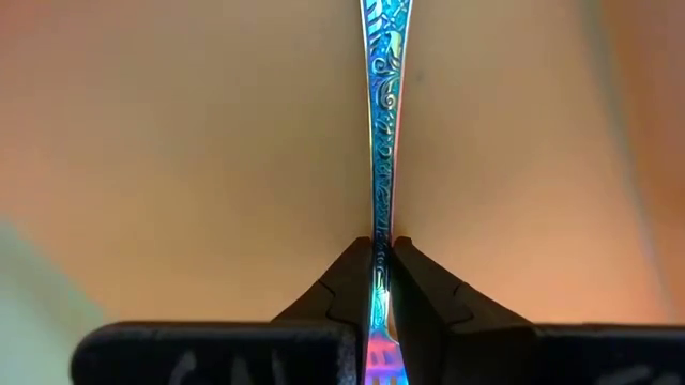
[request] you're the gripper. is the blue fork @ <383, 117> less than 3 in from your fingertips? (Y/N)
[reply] Y.
